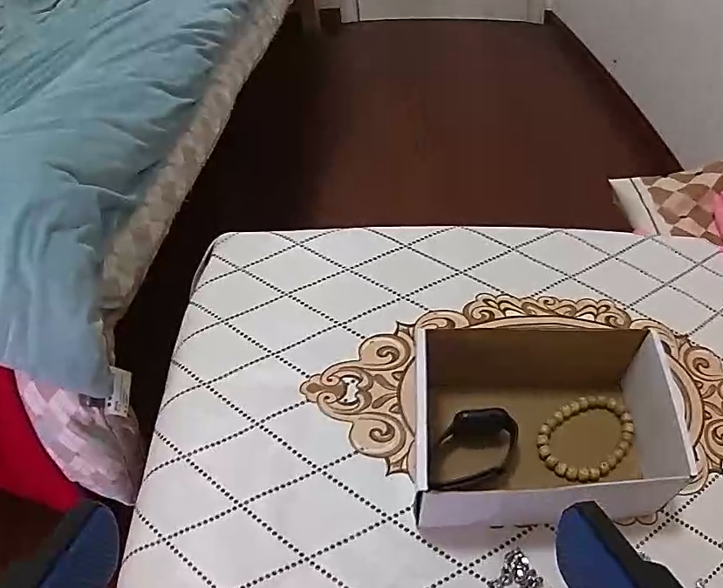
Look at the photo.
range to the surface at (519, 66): 73 inches
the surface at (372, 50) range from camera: 78 inches
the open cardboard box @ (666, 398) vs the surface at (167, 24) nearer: The open cardboard box @ (666, 398)
